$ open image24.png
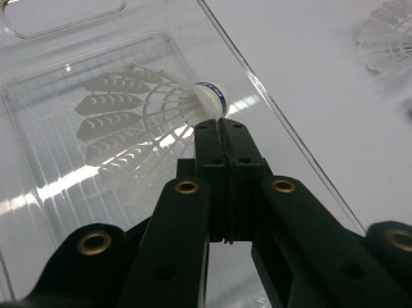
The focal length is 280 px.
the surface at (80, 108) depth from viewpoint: 22.4 cm
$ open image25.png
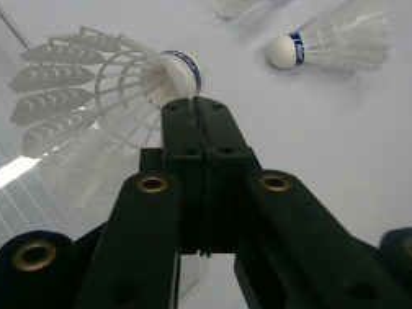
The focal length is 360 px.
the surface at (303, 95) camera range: 29.3 cm
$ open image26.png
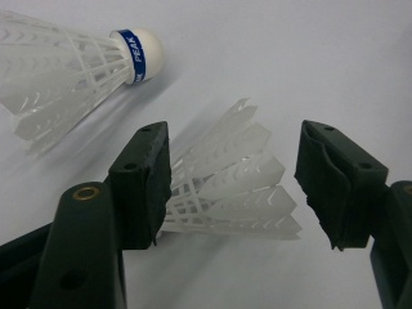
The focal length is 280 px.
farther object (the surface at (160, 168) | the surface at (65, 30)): the surface at (65, 30)
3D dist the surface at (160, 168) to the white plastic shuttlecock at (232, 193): 2.5 cm
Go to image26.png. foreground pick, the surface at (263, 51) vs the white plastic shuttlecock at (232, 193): the white plastic shuttlecock at (232, 193)
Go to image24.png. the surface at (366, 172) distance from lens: 24.0 cm
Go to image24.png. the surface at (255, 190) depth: 8.2 cm
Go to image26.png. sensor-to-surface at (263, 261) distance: 14.3 cm
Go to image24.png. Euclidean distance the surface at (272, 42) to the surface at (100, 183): 20.9 cm
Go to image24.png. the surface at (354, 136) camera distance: 25.1 cm
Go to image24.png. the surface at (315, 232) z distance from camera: 6.1 cm
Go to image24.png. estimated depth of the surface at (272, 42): 27.9 cm
